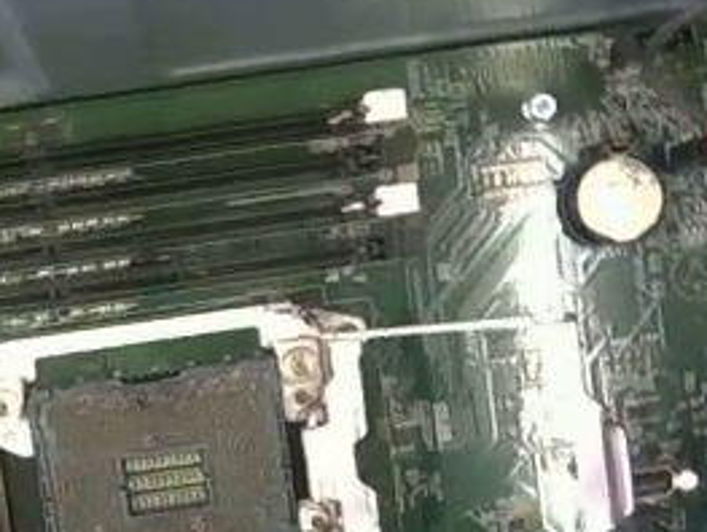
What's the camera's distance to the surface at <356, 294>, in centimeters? 25.9
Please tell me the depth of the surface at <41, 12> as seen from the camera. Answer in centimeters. 17.5
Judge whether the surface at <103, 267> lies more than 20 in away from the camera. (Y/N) N
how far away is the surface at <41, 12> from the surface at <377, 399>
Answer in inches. 5.0
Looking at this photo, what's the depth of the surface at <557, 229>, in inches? 10.6
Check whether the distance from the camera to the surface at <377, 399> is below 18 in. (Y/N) Y
